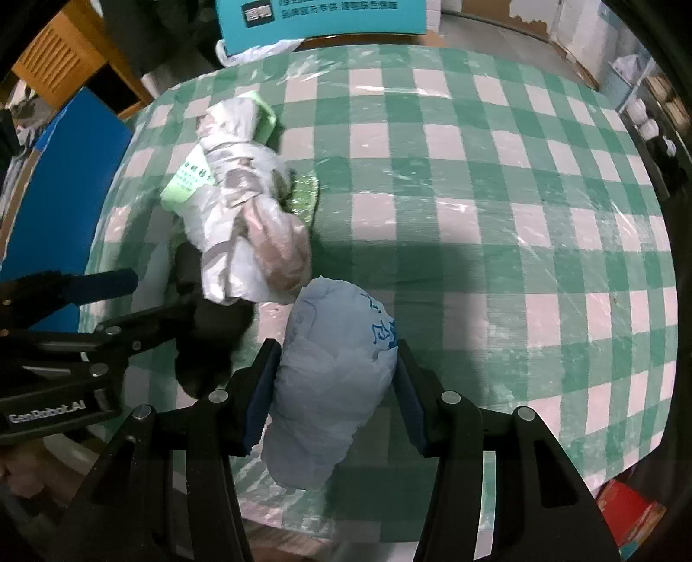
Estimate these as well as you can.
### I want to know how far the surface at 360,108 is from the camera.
Approximately 18.8 cm.

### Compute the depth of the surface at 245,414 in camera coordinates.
6.9 cm, roughly.

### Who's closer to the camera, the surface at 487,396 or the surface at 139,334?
The nearer one is the surface at 139,334.

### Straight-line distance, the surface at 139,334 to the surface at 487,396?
Estimated: 18.4 cm.

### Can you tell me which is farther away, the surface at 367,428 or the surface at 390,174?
The surface at 390,174.

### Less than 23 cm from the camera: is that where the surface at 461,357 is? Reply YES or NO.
YES

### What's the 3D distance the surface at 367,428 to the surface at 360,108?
I'd say 23.1 cm.

